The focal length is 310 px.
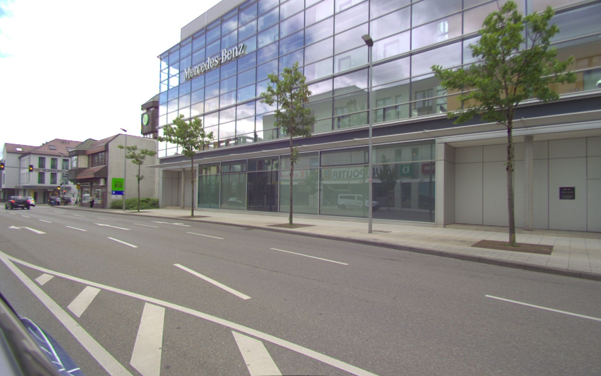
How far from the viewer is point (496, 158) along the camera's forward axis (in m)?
15.1

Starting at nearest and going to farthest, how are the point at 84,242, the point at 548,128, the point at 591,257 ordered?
the point at 591,257 → the point at 84,242 → the point at 548,128

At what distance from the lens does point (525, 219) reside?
14.3 meters

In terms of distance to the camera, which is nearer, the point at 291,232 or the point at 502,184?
the point at 291,232

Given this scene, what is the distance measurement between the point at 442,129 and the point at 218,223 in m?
12.5

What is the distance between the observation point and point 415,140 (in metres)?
16.4

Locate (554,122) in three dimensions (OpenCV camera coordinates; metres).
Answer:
(10.14, -2.45, 12.22)

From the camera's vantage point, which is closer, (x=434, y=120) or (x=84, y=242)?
(x=84, y=242)

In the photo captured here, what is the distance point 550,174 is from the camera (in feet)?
45.1

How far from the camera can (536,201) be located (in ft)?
44.6

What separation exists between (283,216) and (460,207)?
10808 millimetres

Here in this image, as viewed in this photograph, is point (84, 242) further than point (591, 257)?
Yes

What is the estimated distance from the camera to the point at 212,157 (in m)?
25.1

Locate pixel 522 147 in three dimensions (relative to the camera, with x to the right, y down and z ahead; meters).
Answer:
(10.48, -1.77, 14.44)

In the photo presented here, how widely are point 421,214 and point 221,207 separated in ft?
55.5

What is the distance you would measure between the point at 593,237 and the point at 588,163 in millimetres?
3631

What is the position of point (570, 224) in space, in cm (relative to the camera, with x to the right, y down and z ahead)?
(1166, 156, 1324)

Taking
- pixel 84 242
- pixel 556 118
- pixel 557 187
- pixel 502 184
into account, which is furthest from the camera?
pixel 502 184

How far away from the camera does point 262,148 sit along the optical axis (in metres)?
23.5

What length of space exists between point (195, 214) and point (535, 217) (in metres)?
21.7

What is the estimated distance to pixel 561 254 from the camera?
8277 mm

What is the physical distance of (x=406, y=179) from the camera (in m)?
16.2

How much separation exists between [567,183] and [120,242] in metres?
17.5
